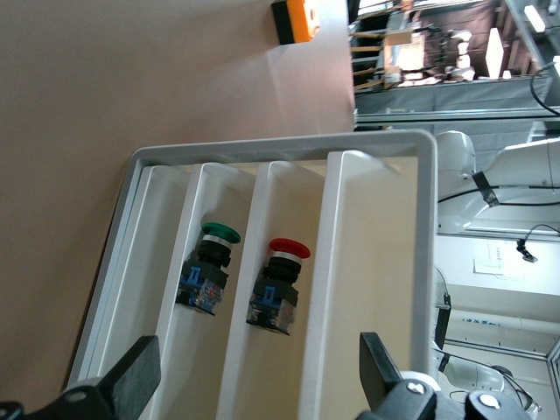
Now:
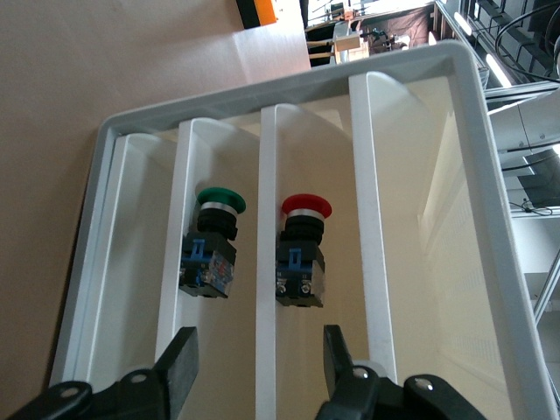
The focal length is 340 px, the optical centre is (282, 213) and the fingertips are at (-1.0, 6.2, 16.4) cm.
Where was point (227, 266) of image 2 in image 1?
[216, 290]
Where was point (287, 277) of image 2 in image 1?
[260, 309]
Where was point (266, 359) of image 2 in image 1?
[231, 373]
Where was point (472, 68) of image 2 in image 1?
[433, 159]
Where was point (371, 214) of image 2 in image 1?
[323, 278]
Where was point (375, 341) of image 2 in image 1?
[307, 381]
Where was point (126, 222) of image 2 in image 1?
[145, 236]
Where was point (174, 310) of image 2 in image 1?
[169, 320]
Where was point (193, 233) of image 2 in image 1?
[192, 260]
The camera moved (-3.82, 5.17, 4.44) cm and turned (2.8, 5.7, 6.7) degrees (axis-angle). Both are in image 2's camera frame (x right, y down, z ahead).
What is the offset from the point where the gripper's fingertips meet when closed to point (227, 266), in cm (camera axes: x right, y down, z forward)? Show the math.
Match in image 1: (216, 290)
Lens distortion: small
Corrected for the turn = (216, 290) rotated by (-2.8, -5.7, -6.7) degrees = (190, 319)
Disparity in y = 319 - 266 = 53 px
Pixels from centre = 319 - 213 = 106 px
Depth = (focal length * move down - pixels from centre * move ahead) / disparity = (340 * 5.17 - 106 * 4.44) / 53 = (1757.8 - 470.64) / 53 = 1287.16 / 53 = 24.3 cm
Right of the camera = (x - centre x) * depth / focal length = (227 - 282) * 24.3 / 340 = -3.9 cm
Down from the camera = (y - centre y) * depth / focal length = (266 - 213) * 24.3 / 340 = 3.8 cm
From the fingertips = (right, down, depth) - fingertips = (-3.9, 3.8, 24.3) - (-1.0, 6.2, 16.4) = (-2.9, -2.4, 7.9) cm
Would closing now pinch that exact spot? no
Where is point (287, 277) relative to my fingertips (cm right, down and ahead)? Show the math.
Match in image 1: (260, 309)
Lens distortion: small
Corrected for the turn = (260, 309) rotated by (-2.8, -5.7, -6.7) degrees = (238, 332)
Disparity in y = 332 - 277 = 55 px
Pixels from centre = 332 - 213 = 119 px
Depth = (focal length * move down - pixels from centre * move ahead) / disparity = (340 * 5.17 - 119 * 4.44) / 55 = (1757.8 - 528.36) / 55 = 1229.44 / 55 = 22.4 cm
Right of the camera = (x - centre x) * depth / focal length = (287 - 282) * 22.4 / 340 = 0.3 cm
Down from the camera = (y - centre y) * depth / focal length = (277 - 213) * 22.4 / 340 = 4.2 cm
From the fingertips = (right, down, depth) - fingertips = (0.3, 4.2, 22.4) - (-1.0, 6.2, 16.4) = (1.3, -2.0, 6.0) cm
Would closing now pinch that exact spot? no
